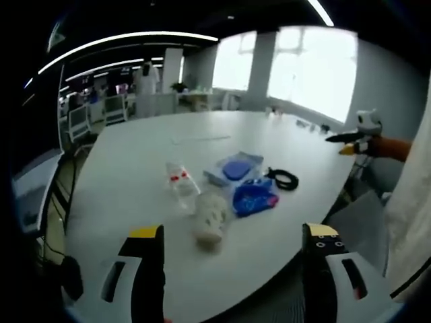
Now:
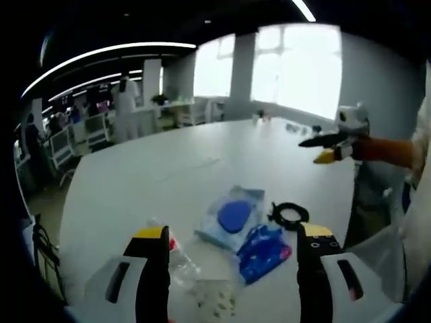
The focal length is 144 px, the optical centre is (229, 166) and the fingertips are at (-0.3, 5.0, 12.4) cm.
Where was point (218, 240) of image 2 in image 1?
[220, 179]
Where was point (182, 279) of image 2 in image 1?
[186, 203]
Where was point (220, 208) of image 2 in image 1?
[226, 164]
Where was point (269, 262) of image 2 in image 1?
[259, 204]
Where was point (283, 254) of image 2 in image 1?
[271, 200]
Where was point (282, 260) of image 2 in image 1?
[270, 205]
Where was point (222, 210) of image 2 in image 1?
[227, 165]
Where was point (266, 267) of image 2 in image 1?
[256, 207]
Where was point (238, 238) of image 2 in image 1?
[236, 183]
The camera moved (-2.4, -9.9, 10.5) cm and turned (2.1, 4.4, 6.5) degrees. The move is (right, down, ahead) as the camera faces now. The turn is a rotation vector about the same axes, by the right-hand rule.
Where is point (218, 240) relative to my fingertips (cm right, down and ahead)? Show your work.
Match in image 1: (220, 179)
Lens distortion: too large to triangulate
Estimated depth ≈ 26.7 cm
Right of the camera ≈ -2.3 cm
Down from the camera ≈ 15.3 cm
From the fingertips = (right, down, depth) - fingertips = (-2.3, 15.3, 26.7) - (-0.3, 5.0, 12.4) = (-2.0, 10.3, 14.3) cm
Is that point where the fingertips would close? no
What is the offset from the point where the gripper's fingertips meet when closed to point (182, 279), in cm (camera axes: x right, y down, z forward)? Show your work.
Match in image 1: (186, 203)
Lens distortion: too large to triangulate
Estimated depth ≈ 20.0 cm
Right of the camera ≈ -9.0 cm
Down from the camera ≈ 21.8 cm
From the fingertips = (right, down, depth) - fingertips = (-9.0, 21.8, 20.0) - (-0.3, 5.0, 12.4) = (-8.7, 16.8, 7.6) cm
Is that point where the fingertips would close? no
